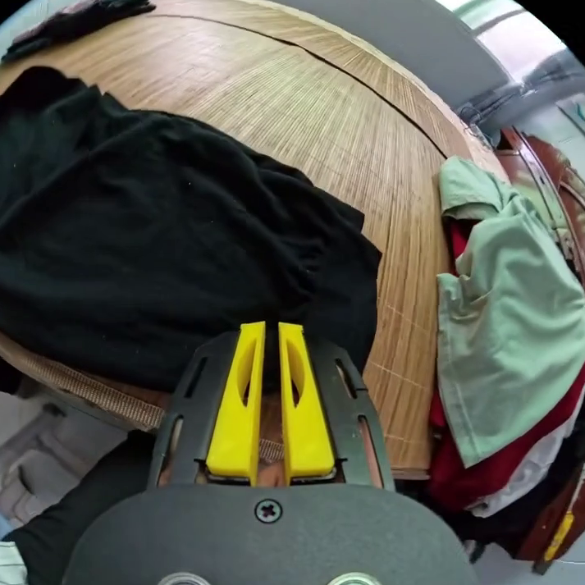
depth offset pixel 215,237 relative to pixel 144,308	4.1 cm.
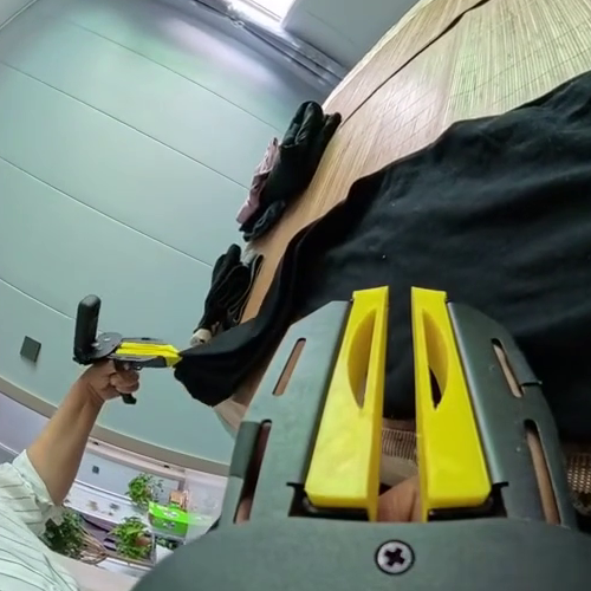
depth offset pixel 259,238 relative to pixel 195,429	-74.5 cm.
